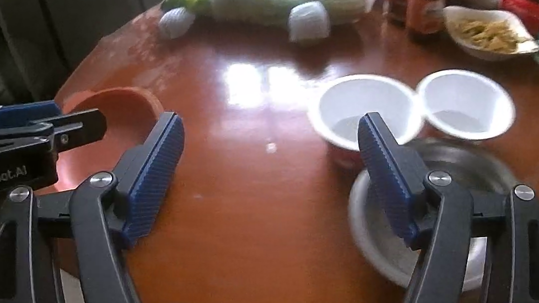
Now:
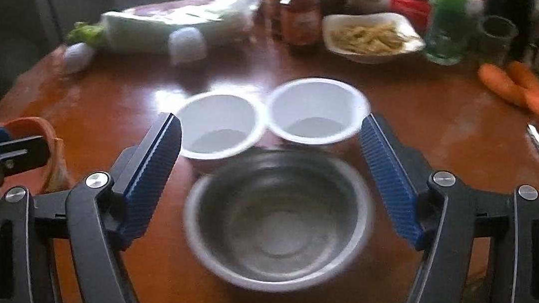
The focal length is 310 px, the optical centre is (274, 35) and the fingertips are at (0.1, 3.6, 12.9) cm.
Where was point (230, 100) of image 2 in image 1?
[378, 85]
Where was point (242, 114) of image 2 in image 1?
[393, 102]
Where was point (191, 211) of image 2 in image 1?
[357, 202]
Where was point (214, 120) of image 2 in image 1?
[362, 105]
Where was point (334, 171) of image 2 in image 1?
[491, 170]
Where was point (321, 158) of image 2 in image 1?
[479, 155]
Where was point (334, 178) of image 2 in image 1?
[490, 177]
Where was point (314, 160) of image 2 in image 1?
[473, 157]
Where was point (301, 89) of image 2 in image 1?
[445, 80]
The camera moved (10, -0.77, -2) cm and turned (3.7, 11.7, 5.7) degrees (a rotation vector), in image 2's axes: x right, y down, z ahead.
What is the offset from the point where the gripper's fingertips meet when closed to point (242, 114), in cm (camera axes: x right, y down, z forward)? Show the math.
In image 1: (393, 102)
Lens distortion: too large to triangulate
Depth by eye ≈ 34.4 cm
Right of the camera ≈ -3.7 cm
Down from the camera ≈ 9.0 cm
Offset = (right, down, depth) - fingertips = (-3.7, 9.0, 34.4) - (0.1, 3.6, 12.9) = (-3.8, 5.4, 21.5) cm
Between the fingers? no
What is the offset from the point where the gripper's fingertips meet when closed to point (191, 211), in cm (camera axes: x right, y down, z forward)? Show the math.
In image 1: (357, 202)
Lens distortion: too large to triangulate
Depth by eye ≈ 21.4 cm
Right of the camera ≈ -6.7 cm
Down from the camera ≈ 14.2 cm
Offset = (right, down, depth) - fingertips = (-6.7, 14.2, 21.4) - (0.1, 3.6, 12.9) = (-6.8, 10.6, 8.5) cm
Between the fingers? no
